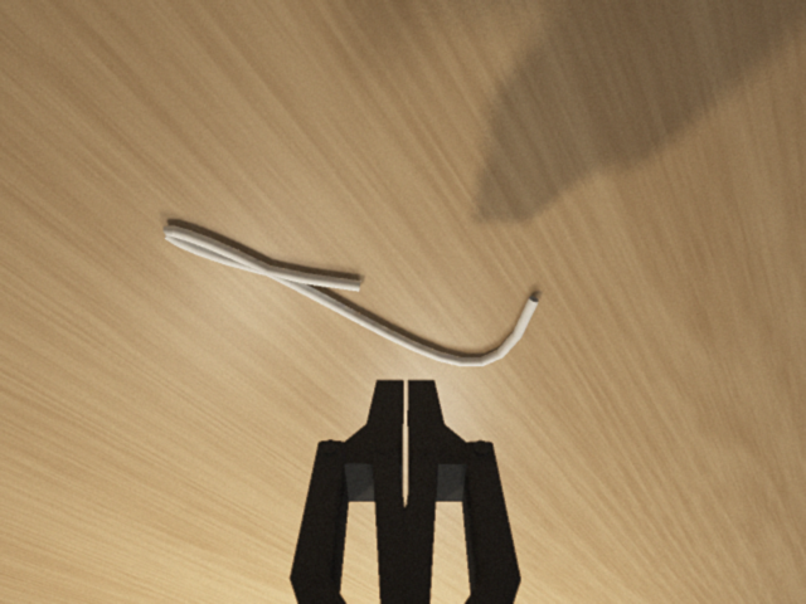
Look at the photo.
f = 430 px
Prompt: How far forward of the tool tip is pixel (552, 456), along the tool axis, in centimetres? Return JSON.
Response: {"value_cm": 6.6}

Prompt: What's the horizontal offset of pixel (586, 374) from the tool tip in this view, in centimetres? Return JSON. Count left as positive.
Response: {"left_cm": -9.4}

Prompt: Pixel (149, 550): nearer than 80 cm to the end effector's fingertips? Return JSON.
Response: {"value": true}

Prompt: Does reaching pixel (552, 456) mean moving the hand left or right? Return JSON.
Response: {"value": "right"}

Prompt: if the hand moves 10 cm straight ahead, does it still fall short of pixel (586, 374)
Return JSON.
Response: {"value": false}

